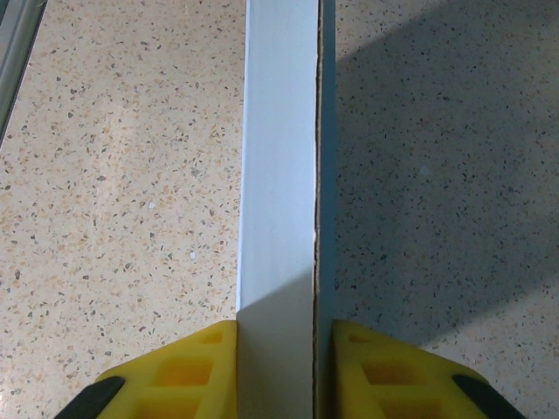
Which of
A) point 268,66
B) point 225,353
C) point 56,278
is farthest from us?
point 56,278

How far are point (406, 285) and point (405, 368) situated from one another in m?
0.175

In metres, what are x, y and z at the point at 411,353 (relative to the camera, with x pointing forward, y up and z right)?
(0.071, -0.029, 0.027)

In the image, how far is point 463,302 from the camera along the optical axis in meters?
0.236

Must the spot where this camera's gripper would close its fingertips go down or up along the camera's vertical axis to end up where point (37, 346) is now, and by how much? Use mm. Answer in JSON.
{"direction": "down", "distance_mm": 42}

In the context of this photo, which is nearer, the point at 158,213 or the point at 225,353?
the point at 225,353

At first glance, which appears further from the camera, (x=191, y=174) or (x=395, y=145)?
(x=395, y=145)

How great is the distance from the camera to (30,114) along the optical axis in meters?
0.217

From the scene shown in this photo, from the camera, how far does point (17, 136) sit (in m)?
0.213

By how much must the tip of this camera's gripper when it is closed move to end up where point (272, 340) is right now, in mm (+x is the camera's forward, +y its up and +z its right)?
(-13, 5, -3)

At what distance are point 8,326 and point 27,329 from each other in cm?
1.0

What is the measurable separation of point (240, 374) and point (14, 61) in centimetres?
25.8

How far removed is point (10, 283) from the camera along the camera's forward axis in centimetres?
19.8

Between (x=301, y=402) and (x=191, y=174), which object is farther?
(x=191, y=174)

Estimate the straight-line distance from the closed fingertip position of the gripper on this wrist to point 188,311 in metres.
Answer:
0.133

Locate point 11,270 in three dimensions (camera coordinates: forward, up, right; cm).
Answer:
(19.9, -3.4, -15.8)

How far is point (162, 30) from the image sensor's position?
0.241 metres

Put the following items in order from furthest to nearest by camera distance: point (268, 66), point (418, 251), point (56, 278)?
point (418, 251), point (56, 278), point (268, 66)

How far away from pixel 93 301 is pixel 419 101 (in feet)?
0.869

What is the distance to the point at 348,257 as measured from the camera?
230 millimetres

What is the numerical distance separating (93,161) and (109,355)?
120 millimetres

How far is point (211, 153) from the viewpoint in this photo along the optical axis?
23.0cm

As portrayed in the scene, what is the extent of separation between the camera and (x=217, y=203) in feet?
0.735

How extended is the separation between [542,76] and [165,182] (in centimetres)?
31.4

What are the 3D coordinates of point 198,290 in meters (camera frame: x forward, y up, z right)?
(0.213, -0.048, -0.051)

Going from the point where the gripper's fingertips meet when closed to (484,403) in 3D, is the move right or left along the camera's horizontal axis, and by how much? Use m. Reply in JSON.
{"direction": "right", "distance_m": 0.031}

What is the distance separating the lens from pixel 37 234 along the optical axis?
8.06 inches
